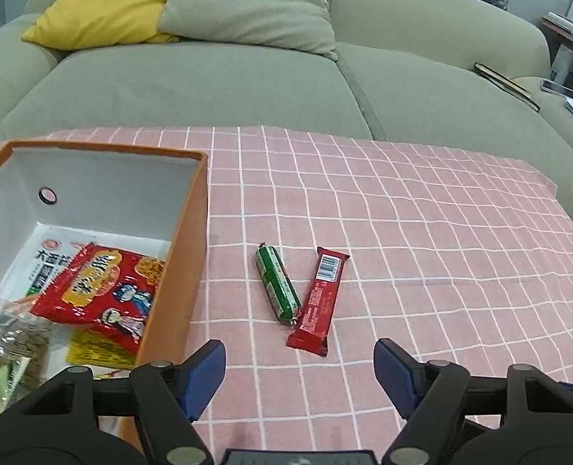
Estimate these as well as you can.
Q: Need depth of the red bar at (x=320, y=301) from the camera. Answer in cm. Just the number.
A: 34.2
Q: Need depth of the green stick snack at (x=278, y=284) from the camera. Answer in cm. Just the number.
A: 34.3
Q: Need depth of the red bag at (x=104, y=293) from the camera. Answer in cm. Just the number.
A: 26.3
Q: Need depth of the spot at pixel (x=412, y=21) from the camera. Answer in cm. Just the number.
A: 106.9
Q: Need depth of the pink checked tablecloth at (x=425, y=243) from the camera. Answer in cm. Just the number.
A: 44.4
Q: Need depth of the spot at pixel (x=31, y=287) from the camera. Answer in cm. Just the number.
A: 30.2
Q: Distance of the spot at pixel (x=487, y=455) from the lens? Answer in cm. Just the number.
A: 5.1
